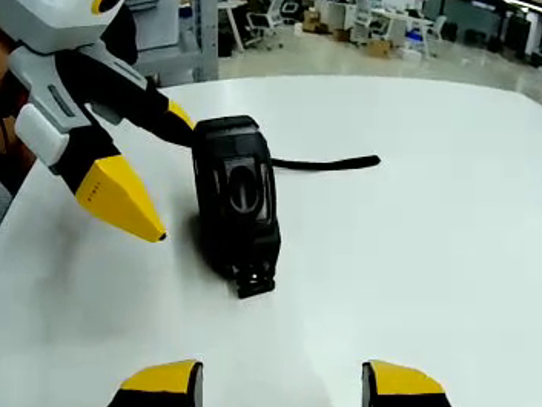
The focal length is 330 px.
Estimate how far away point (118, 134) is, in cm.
37.2
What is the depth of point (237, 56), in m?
3.687
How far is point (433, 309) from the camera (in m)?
0.193
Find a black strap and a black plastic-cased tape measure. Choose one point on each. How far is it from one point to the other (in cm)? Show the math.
Black strap: at (363, 162), depth ~ 32.9 cm
Black plastic-cased tape measure: at (234, 162), depth ~ 17.7 cm
Offset in the image plane ~ 11.1 cm
Depth offset = 32.9 - 17.7 = 15.2 cm
Total distance = sqrt(offset in the image plane**2 + depth offset**2) = sqrt(11.1**2 + 15.2**2) = 18.8 cm
